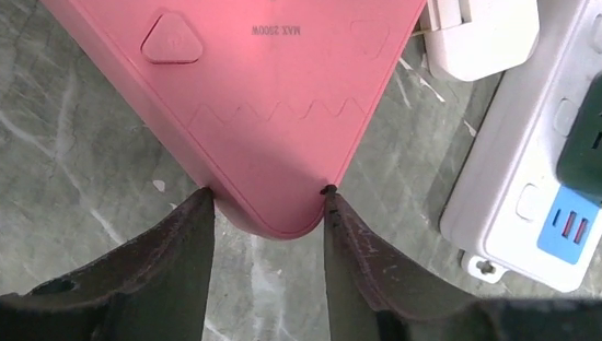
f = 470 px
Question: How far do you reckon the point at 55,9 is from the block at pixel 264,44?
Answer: They're about 58 mm apart.

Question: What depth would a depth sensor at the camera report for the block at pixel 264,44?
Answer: Depth: 137 mm.

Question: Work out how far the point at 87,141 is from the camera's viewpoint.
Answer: It's 160 mm away.

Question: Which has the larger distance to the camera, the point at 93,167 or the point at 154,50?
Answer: The point at 93,167, it's more distant.

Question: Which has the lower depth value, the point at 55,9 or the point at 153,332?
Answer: The point at 153,332 is closer.

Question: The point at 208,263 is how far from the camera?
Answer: About 131 mm.

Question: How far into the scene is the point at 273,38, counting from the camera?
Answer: 138 mm or so.

